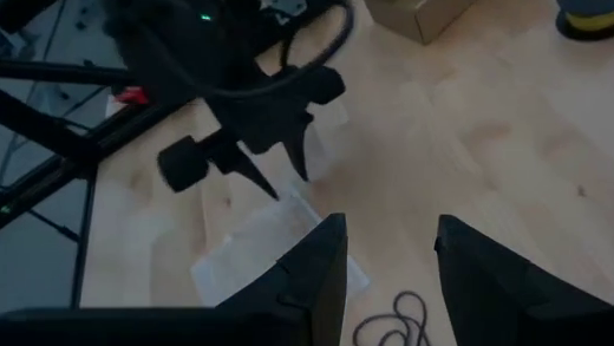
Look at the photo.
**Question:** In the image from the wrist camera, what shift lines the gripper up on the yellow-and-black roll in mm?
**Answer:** right: 213 millimetres / up: 68 millimetres

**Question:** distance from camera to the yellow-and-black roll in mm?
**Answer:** approximately 343 millimetres

